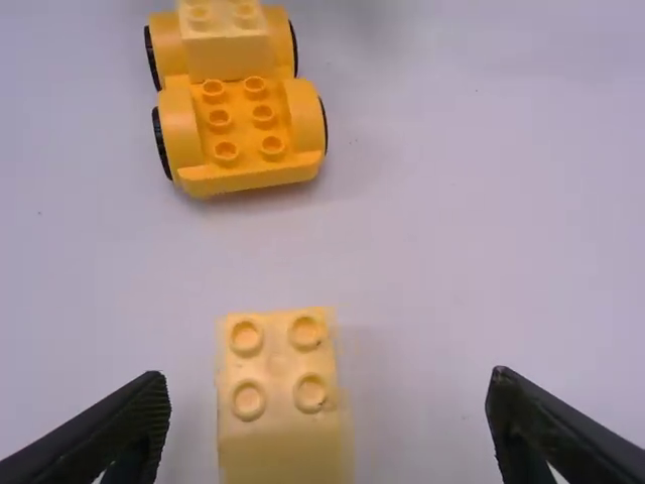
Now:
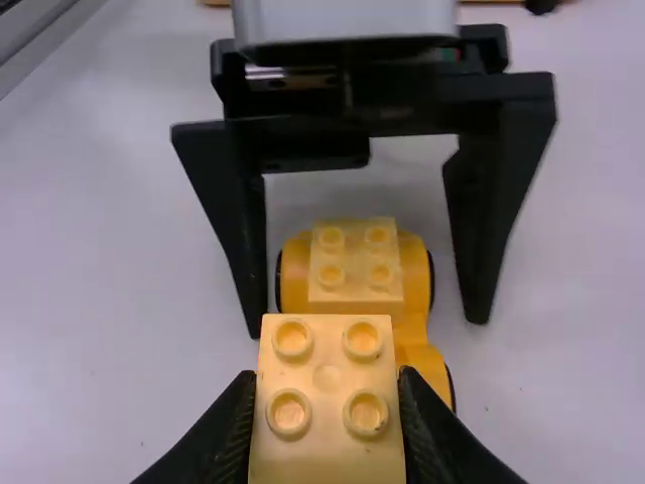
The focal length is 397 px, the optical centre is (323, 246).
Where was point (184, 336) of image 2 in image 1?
[61, 132]
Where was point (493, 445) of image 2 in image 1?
[359, 164]
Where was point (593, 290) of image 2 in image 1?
[420, 62]
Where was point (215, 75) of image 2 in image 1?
moved
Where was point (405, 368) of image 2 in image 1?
on the gripper
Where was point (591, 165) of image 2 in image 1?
out of view
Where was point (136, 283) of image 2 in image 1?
out of view
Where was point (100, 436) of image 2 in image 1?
out of view
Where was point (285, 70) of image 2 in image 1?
out of view
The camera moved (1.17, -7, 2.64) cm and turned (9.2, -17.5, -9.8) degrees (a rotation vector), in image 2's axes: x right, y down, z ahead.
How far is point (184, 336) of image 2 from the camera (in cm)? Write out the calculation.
In image 1: (61, 132)
Lens distortion: small
Without the rotation = (61, 132) rotated by (-9.2, 17.5, 9.8) degrees = (229, 182)
Parallax in y = 182 - 336 = -154 px
Pixels from centre = 182 - 246 = -64 px
Depth = (focal length * move down - pixels from centre * move ahead) / parallax = (397 * (-7) - (-64) * 2.64) / (-154) = (-2779 - (-168.96)) / (-154) = -2610.04 / (-154) = 16.9 cm
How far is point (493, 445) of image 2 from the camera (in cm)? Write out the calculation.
In image 1: (359, 164)
Lens distortion: small
Without the rotation = (359, 164) rotated by (-9.2, 17.5, 9.8) degrees = (496, 244)
Parallax in y = 244 - 445 = -201 px
Pixels from centre = 244 - 246 = -2 px
Depth = (focal length * move down - pixels from centre * move ahead) / parallax = (397 * (-7) - (-2) * 2.64) / (-201) = (-2779 - (-5.28)) / (-201) = -2773.72 / (-201) = 13.8 cm
